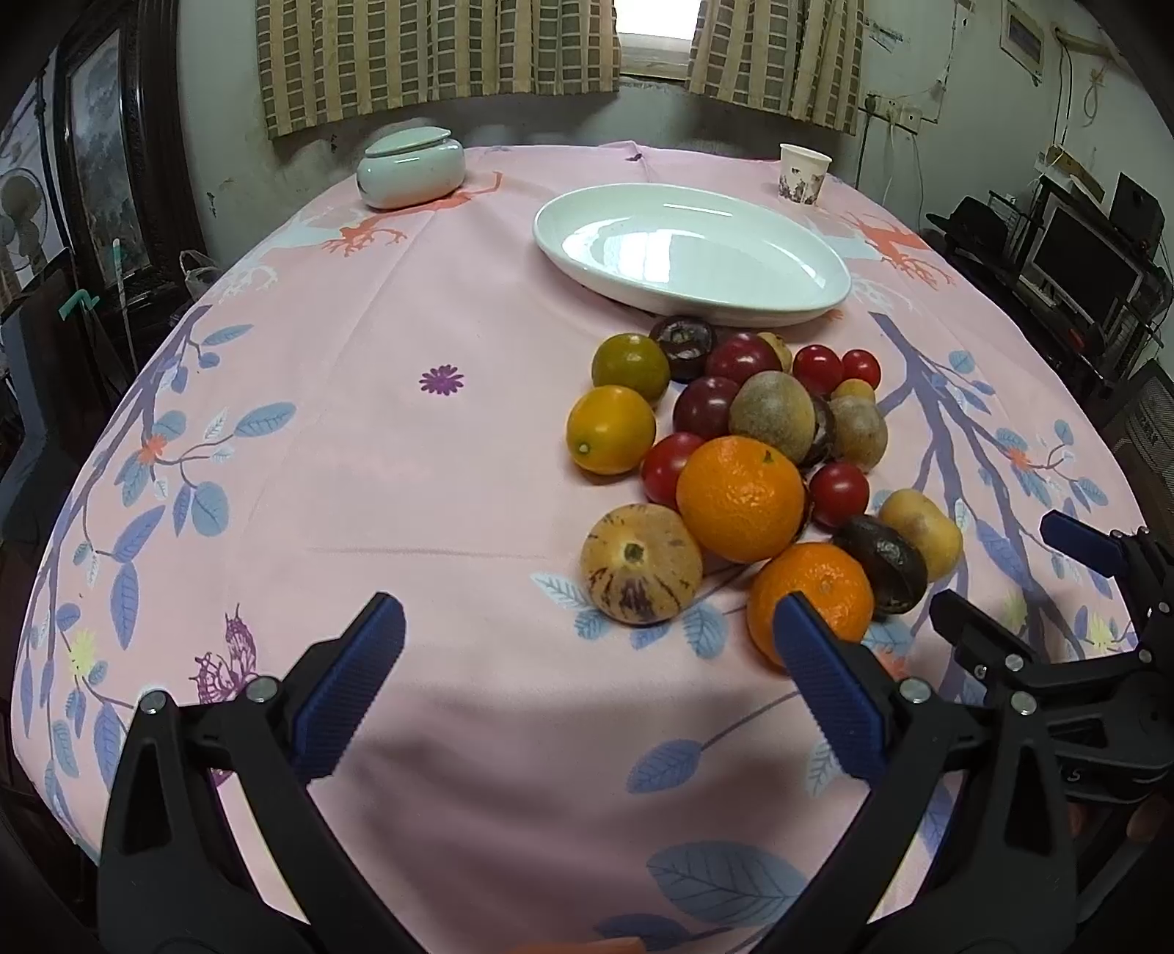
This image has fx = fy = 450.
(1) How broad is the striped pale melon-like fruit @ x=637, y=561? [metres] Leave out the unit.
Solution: 0.041
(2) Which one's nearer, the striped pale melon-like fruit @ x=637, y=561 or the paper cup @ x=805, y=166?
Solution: striped pale melon-like fruit
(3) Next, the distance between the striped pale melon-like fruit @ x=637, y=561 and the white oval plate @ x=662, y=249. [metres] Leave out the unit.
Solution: 0.298
